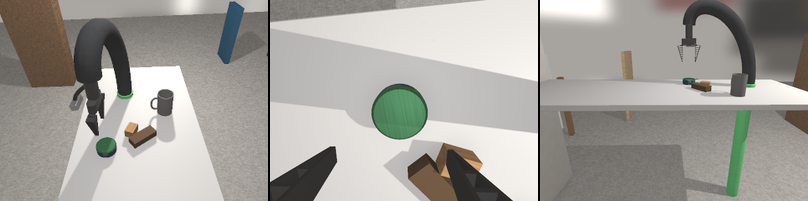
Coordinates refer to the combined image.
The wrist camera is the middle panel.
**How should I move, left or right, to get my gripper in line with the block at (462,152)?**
Right

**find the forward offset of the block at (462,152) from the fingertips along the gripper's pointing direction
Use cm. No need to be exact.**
13 centimeters

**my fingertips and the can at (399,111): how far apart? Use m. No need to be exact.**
0.11 meters

